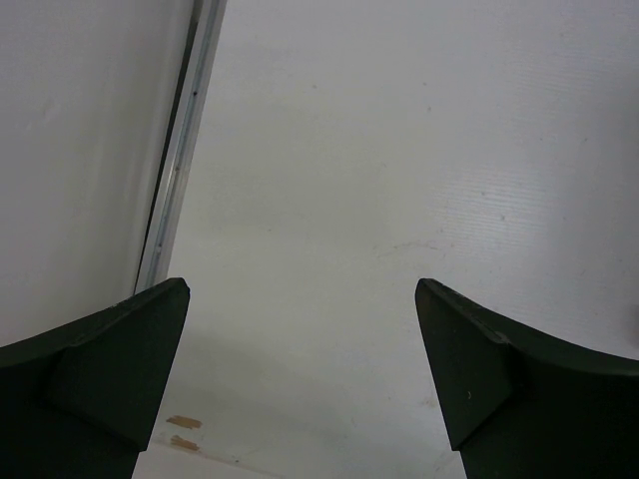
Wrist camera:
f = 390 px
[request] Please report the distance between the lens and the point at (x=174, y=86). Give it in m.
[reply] approximately 0.415 m
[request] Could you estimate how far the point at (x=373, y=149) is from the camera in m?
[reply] approximately 0.336 m
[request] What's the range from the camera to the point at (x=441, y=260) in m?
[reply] approximately 0.321 m
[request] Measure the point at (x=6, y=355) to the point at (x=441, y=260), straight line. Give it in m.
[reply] approximately 0.293 m
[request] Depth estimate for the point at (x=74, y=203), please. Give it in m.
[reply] approximately 0.319 m
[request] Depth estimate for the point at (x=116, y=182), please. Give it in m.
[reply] approximately 0.368 m
